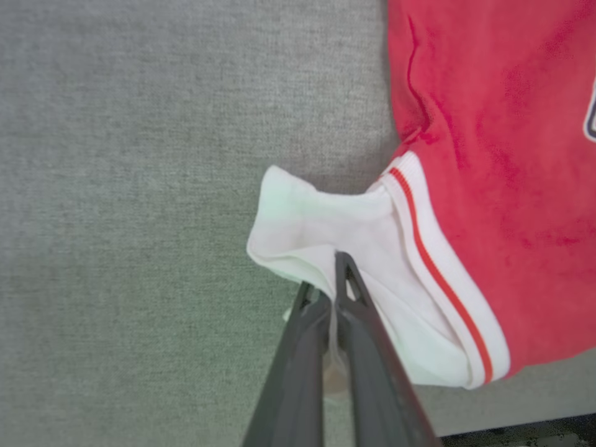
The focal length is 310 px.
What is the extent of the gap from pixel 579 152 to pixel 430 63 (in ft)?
0.28

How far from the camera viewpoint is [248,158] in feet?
0.42

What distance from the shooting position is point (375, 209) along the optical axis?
0.12 m

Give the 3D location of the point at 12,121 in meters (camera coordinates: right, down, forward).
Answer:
(-0.113, -0.041, 0.127)

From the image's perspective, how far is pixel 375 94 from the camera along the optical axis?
0.13m

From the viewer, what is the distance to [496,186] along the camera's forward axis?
13.0 centimetres

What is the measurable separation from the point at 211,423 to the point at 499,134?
18.6cm

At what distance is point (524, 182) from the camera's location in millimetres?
130

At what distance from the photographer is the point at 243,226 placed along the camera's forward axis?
13.0 cm

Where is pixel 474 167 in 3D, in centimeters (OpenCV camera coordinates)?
(7.9, -2.5, 12.8)

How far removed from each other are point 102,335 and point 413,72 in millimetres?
170

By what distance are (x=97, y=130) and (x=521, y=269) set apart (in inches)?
7.70

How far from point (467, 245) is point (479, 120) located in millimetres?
57

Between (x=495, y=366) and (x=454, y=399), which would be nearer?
(x=495, y=366)

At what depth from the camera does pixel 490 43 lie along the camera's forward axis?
12.3 cm

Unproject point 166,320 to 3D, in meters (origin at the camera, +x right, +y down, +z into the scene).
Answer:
(-0.054, 0.041, 0.134)

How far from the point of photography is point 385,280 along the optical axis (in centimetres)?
12.0

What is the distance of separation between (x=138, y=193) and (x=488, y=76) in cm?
15.8

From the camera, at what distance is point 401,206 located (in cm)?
12.1
